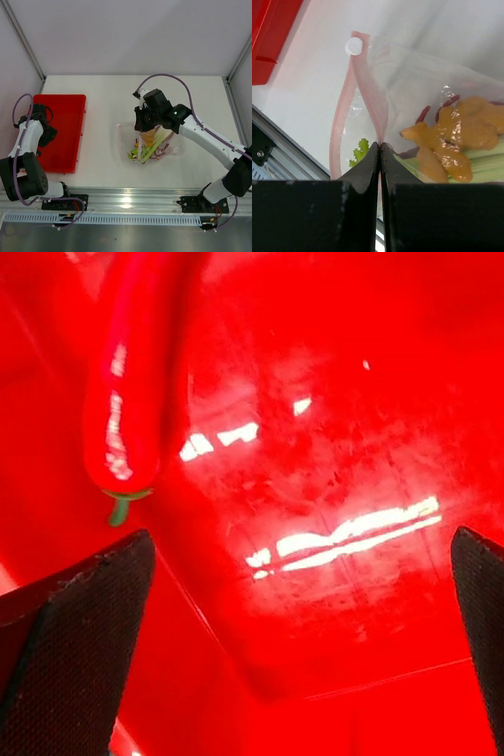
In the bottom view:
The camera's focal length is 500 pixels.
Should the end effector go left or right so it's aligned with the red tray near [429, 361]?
right
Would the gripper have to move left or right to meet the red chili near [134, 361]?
left
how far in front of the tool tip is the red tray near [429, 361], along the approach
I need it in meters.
approx. 0.076 meters
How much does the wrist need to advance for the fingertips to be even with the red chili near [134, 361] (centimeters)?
approx. 7.4 centimeters
